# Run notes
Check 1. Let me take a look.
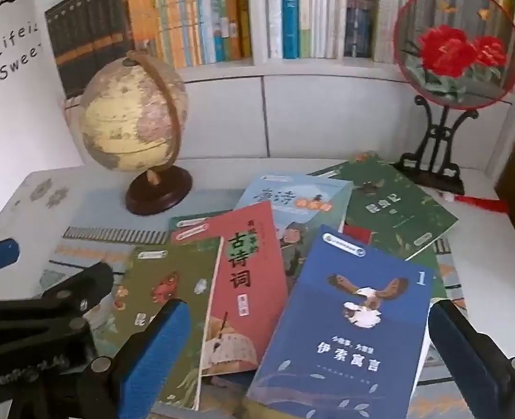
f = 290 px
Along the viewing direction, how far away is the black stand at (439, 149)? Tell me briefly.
Close to 433 millimeters.
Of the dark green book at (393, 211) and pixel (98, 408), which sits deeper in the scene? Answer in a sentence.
The farther one is the dark green book at (393, 211).
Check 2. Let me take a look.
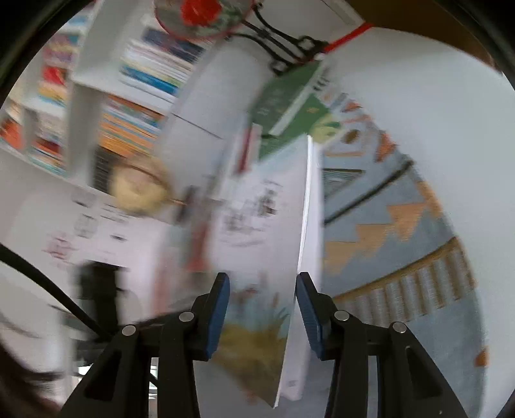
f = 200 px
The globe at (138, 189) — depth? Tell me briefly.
438 millimeters.
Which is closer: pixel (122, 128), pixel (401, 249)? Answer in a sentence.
Pretty sure it's pixel (401, 249).
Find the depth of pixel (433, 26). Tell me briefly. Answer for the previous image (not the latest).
Roughly 303 millimeters from the viewpoint.
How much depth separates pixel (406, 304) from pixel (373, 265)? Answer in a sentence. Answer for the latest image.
Pixel (373, 265) sits 27 millimeters further back.
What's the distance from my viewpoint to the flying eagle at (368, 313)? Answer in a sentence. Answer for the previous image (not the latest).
That's 297 millimeters.
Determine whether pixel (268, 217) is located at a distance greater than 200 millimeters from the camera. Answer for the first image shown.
Yep.
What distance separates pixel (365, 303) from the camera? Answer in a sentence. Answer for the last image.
I'd estimate 102 millimeters.
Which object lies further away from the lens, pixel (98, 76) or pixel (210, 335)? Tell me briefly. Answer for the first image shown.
Pixel (98, 76), by depth.
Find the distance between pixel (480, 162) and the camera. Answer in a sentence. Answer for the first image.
I'd estimate 483 millimeters.
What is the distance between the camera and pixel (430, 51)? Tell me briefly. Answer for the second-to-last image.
330 millimeters, roughly.
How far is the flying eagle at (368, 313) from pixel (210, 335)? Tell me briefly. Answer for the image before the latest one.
184 millimeters
